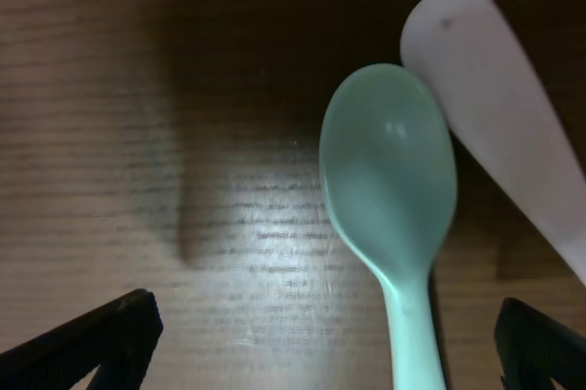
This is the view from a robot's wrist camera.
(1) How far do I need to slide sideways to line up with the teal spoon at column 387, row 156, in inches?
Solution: 0.6 inches right.
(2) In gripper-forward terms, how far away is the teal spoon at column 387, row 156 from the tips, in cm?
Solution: 0.9 centimeters.
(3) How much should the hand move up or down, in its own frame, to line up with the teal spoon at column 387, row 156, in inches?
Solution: 1.7 inches up.
